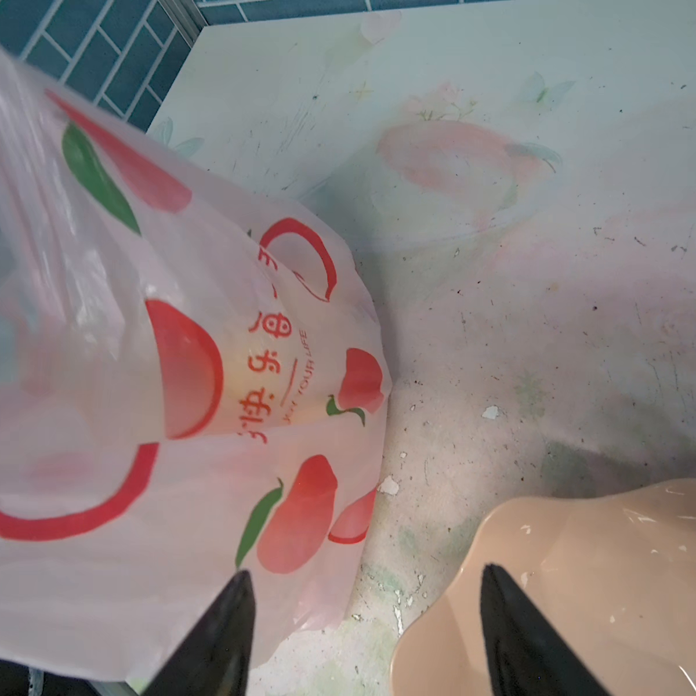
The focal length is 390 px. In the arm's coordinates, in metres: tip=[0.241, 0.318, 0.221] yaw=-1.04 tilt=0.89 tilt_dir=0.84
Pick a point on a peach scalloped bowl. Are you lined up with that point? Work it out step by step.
Peach scalloped bowl: pixel (680, 598)
Spot straight below the gripper: (465, 546)
Gap right in the picture: about 0.119 m
Gap up in the picture: about -0.023 m
Picture right, in the arm's axes = (cos(yaw), sin(yaw)) = (cos(-1.04), sin(-1.04)) = (0.506, -0.862)
Picture up, in the arm's axes = (-sin(yaw), cos(yaw)) = (0.862, 0.506)
Move = gap right * picture right + gap up * picture up = 0.119 * (0.506, -0.862) + (-0.023) * (0.862, 0.506) = (0.040, -0.114) m
Goal = tip + move = (0.241, 0.318) + (0.040, -0.114) = (0.281, 0.204) m
Length of the move = sqrt(0.040^2 + (-0.114)^2) = 0.121 m
Lined up (within 0.02 m)? 0.121 >= 0.02, so no
